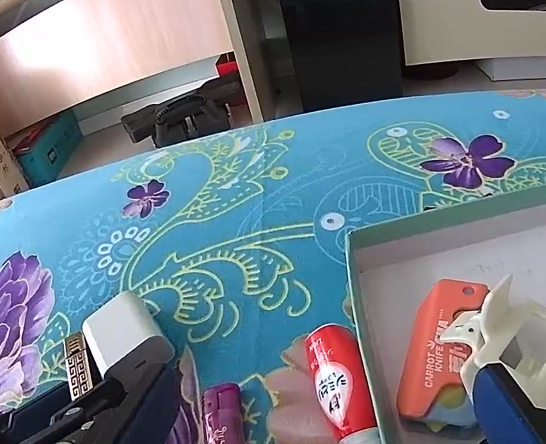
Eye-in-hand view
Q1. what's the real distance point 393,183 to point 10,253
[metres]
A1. ~0.348 m

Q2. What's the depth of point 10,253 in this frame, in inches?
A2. ~13.3 in

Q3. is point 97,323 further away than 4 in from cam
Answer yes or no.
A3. Yes

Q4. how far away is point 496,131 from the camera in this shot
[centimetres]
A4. ~27.4 cm

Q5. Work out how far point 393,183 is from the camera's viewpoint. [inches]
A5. ~10.3 in

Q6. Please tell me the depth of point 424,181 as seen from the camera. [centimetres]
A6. ~25.7 cm

